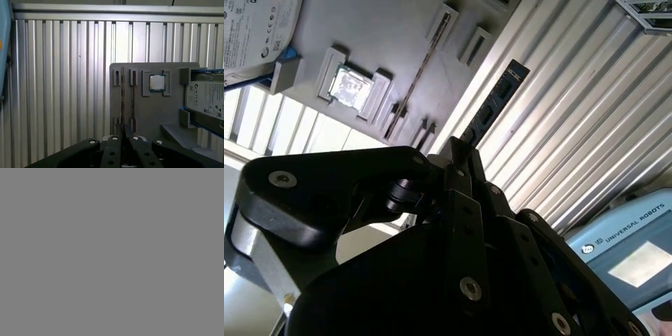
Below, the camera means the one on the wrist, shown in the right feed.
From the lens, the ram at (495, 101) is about 14.1cm away.
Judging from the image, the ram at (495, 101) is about 4.8cm long.
